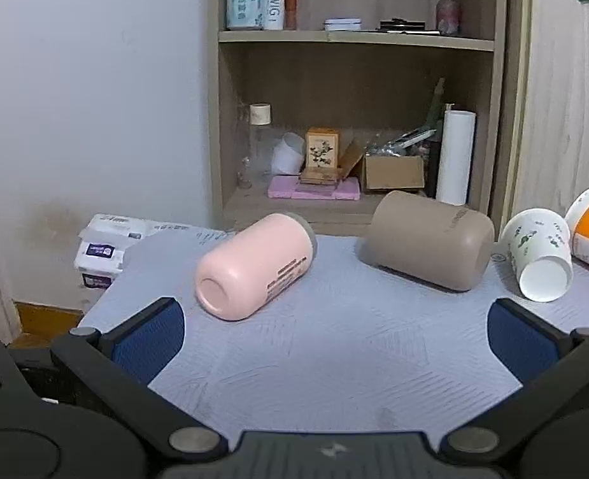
Input: How far away does the surface at (79,450) sit from the point where this was shot (inches)? Digits only.
Output: 2.3
Input: How far away does the surface at (566,299) sit from the point where this was shot (inches)? Digits only.
Output: 15.6
Input: How far away does the surface at (117,81) sit from the point where this was shot (inches)? Digits only.
Output: 43.3
Input: How far away does the table at pixel (338,372) sit from the point where this was shot (inches)? Digits only.
Output: 12.8
Input: How far away does the surface at (523,320) sit from the point where this was shot (inches)? Digits only.
Output: 4.6
Input: How far away does the surface at (470,43) sit from the point where this was shot (inches)? Digits only.
Output: 27.0
